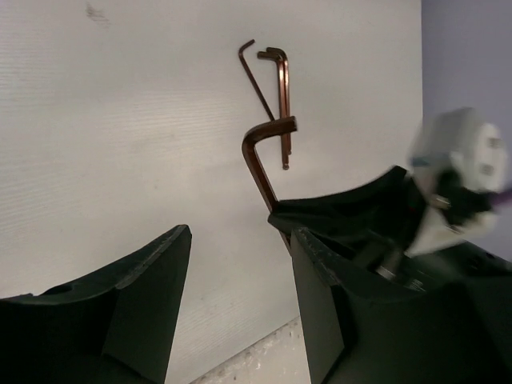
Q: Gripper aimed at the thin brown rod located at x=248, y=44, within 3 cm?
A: No
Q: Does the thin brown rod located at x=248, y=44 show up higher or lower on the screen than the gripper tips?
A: Higher
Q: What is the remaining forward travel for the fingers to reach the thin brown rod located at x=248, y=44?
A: 31.5 cm
